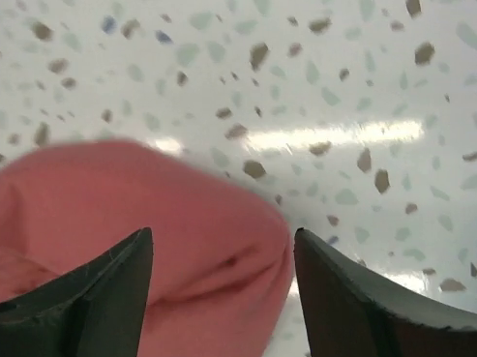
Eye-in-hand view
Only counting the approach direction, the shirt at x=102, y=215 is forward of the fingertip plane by 125 mm.
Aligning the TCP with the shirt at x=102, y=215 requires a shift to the left.
